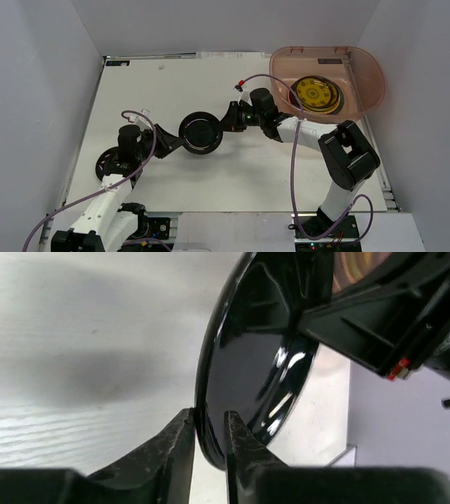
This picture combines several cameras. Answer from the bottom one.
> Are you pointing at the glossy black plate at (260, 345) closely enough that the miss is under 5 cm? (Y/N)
Y.
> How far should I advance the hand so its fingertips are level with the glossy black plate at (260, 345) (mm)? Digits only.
69
